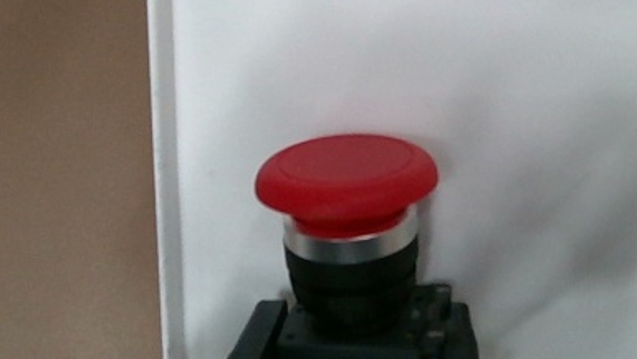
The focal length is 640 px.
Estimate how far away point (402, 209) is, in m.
0.14
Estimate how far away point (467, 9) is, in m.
0.14
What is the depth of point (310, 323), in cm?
14.2
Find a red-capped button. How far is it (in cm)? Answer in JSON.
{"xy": [349, 184], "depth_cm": 13.0}
